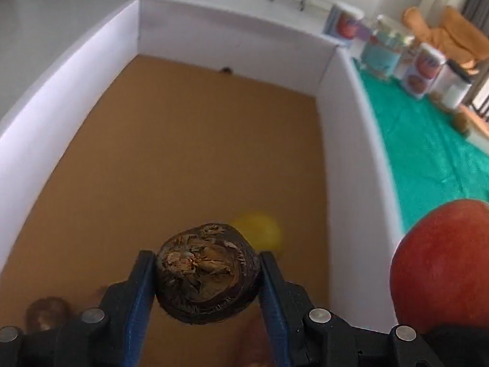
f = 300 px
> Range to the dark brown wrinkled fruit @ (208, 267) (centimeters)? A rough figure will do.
10 cm.
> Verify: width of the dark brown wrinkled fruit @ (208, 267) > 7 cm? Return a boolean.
False
